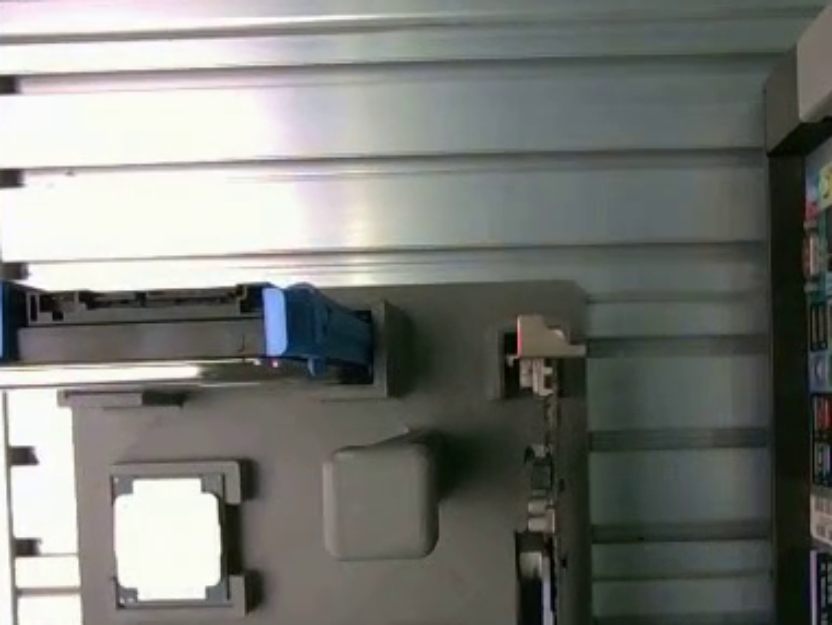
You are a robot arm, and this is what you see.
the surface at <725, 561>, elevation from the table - 0.0 cm
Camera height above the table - 36.7 cm
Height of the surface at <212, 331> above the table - 15.5 cm
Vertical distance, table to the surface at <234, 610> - 1.9 cm
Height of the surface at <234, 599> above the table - 1.8 cm
